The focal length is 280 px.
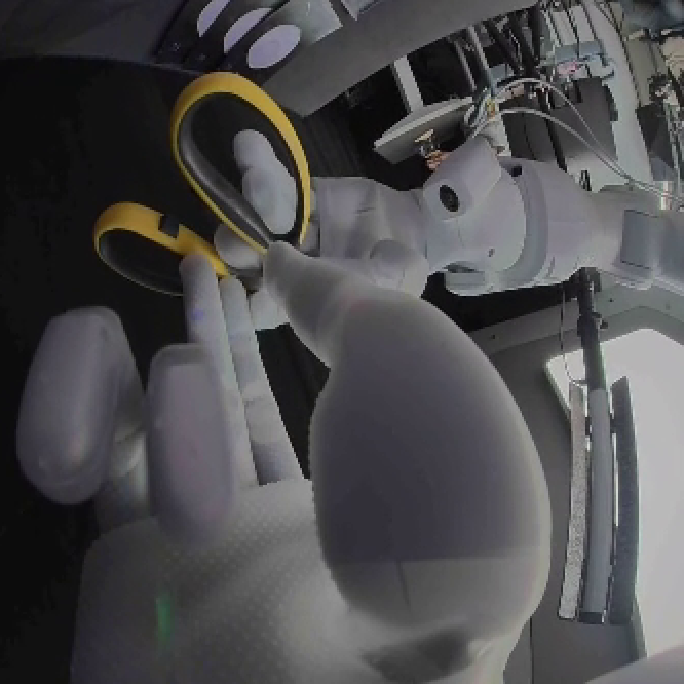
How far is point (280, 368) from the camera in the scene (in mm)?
870

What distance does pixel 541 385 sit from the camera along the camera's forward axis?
2024 millimetres

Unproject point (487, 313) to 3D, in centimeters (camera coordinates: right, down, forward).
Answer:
(168.1, -26.6, 295.8)

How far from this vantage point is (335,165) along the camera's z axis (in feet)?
5.496

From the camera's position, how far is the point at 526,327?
282.2 centimetres

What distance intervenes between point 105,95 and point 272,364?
0.719 meters

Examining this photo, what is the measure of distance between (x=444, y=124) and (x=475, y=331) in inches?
79.61

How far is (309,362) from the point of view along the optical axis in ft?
3.348

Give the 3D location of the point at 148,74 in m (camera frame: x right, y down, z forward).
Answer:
(-0.206, -0.243, 0.204)

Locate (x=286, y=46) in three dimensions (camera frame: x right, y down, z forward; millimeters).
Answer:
(-69, -340, 305)

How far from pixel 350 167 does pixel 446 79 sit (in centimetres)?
87.0

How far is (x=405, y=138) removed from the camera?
138.9cm

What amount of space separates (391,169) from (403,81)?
118.1 cm

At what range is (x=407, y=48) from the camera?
441 millimetres

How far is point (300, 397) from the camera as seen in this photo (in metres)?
0.945

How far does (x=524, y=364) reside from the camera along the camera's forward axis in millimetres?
2287
